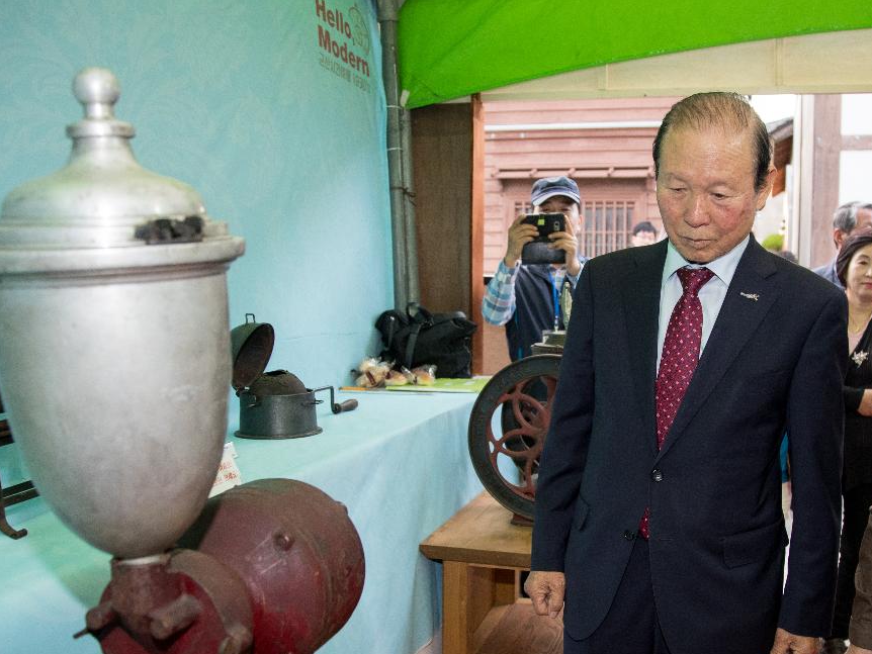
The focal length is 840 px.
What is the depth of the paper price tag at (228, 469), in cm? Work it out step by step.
Opposite edges: (230, 441), (214, 496)
Real size ≈ 11.3 cm
Apparent size = √((230 − 214)² + (496 − 441)²) = 57 px
Depth = focal length × real size ÷ apparent size = 840 × 11.3 ÷ 57 = 166.5 cm
